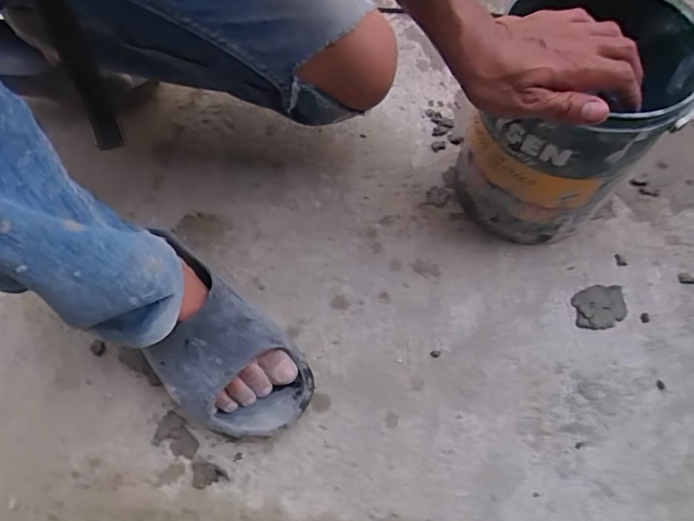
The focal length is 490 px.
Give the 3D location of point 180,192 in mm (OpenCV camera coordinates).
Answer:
(-207, -84, 600)

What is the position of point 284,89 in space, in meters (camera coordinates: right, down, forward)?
(-0.063, -0.172, 0.487)

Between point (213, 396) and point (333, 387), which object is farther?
point (333, 387)

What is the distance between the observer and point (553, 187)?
470 millimetres

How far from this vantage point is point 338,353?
520mm

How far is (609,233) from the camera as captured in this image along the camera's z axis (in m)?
0.578

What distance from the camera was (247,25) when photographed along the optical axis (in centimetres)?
44.5

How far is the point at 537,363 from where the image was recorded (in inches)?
20.10

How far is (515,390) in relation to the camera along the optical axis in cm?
50.2

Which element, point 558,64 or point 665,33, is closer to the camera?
point 558,64

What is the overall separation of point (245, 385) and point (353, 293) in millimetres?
157

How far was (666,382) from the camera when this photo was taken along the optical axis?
48.8 centimetres

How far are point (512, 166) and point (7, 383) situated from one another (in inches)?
21.58

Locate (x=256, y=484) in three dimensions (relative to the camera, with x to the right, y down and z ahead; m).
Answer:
(-0.084, 0.207, 0.462)

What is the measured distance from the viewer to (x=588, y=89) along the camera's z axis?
0.363 meters

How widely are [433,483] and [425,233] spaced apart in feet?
0.865

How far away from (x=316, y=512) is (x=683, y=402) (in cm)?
35.8

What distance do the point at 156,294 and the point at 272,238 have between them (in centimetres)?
21.6

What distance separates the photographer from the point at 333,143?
64.0cm

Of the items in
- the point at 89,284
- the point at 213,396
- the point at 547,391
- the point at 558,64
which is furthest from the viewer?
the point at 547,391

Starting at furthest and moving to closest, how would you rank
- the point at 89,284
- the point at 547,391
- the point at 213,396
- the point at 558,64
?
the point at 547,391
the point at 213,396
the point at 558,64
the point at 89,284

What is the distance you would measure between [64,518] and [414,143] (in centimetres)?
55.8

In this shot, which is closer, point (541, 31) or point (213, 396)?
point (541, 31)
